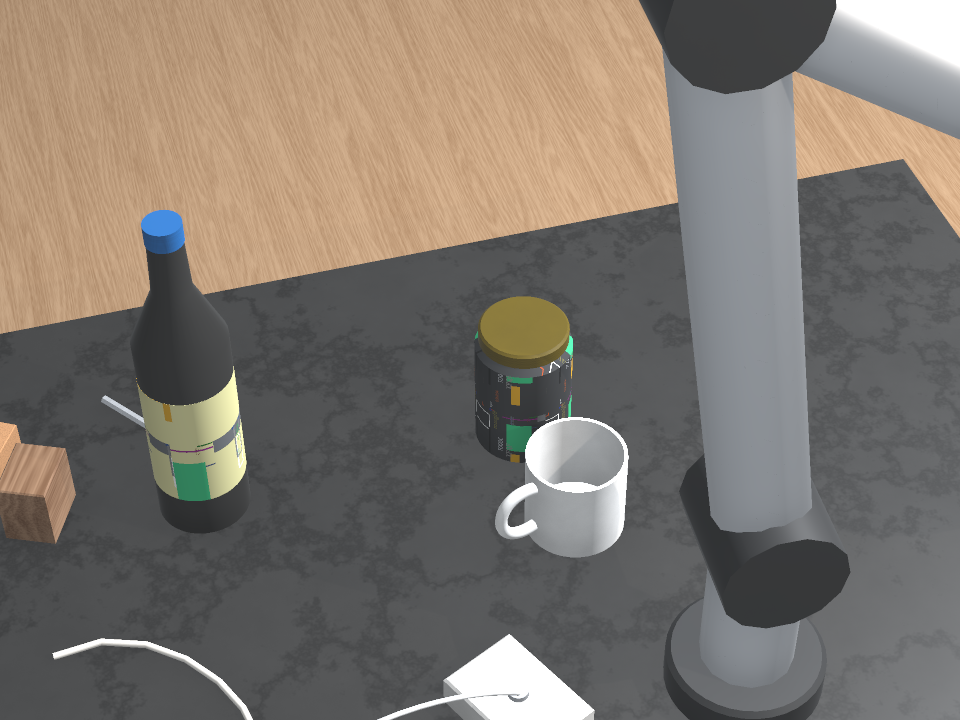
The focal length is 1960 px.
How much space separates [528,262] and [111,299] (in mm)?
1279

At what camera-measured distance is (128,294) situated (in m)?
2.985

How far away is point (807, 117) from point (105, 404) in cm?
185.8

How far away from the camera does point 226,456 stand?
1.565m

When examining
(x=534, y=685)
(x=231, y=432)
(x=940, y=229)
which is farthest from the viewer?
(x=940, y=229)

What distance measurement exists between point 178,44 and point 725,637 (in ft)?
7.484

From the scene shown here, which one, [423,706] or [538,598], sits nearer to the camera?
[423,706]

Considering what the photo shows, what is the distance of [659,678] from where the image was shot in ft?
4.930

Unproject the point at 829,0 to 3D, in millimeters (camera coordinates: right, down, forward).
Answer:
(180, -185, 1011)

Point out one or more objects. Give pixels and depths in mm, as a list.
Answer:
- bottle [187,390]: 1497 mm
- block [36,493]: 1565 mm

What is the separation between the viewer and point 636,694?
1.492 m

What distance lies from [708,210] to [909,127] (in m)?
2.241

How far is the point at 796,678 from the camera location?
4.786 ft

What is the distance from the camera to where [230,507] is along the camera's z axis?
1.604 metres

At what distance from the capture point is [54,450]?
1.599 m

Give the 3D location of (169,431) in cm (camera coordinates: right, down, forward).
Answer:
(-24.2, 5.6, 152.9)

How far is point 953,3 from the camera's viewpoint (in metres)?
1.054

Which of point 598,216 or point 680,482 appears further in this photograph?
point 598,216
